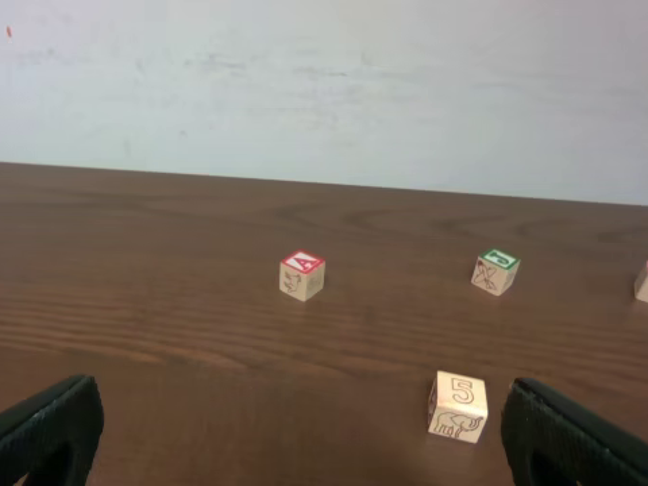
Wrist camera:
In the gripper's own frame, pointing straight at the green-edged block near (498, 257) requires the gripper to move down.
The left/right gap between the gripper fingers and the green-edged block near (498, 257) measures 19.0 cm right.
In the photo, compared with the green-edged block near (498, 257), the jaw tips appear lower.
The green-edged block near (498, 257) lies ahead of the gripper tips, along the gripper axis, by 29.7 cm.
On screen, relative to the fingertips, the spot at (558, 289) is higher.
